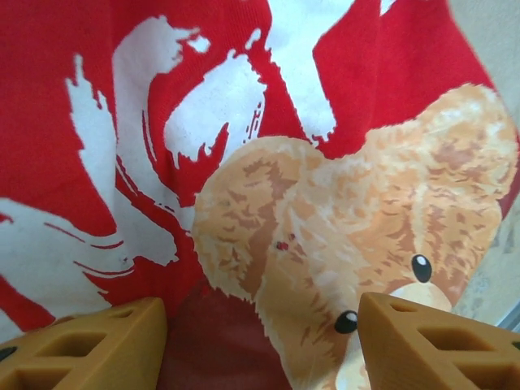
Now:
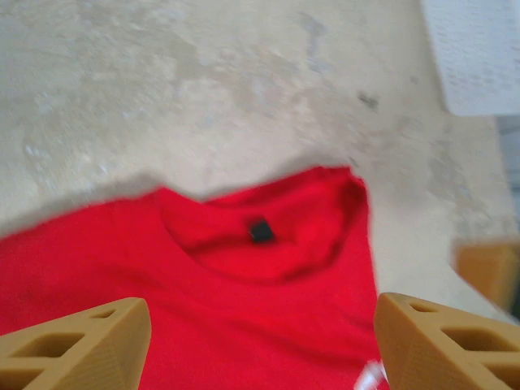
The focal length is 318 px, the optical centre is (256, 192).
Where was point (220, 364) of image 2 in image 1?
out of view
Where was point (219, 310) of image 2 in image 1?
out of view
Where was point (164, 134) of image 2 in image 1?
out of view
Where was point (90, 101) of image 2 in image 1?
out of view
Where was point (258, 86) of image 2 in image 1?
out of view
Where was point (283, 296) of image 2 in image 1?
out of view
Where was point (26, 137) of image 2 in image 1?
out of view
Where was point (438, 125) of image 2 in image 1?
out of view
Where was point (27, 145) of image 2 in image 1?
out of view
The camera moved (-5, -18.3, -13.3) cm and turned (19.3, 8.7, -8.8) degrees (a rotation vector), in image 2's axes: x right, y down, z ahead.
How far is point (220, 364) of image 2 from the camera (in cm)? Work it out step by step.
Same point in image 1: out of view, so can't triangulate
Estimated depth ≈ 20.3 cm
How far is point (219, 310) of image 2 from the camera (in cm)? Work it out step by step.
Same point in image 1: out of view, so can't triangulate
Estimated depth ≈ 20.5 cm
